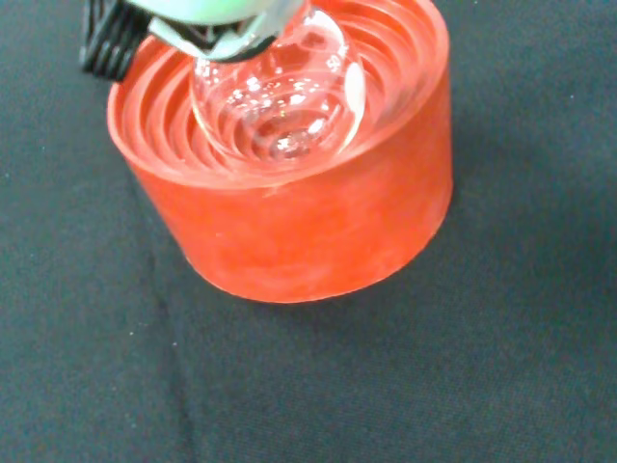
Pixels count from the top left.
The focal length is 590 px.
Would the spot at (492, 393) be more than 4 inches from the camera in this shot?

yes

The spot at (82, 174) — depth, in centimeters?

22.8 centimeters

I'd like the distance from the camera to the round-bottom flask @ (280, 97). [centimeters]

15.8 centimeters

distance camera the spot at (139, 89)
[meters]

0.174 meters

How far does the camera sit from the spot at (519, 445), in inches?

5.2 inches

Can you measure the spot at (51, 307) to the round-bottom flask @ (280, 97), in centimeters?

9.9 centimeters

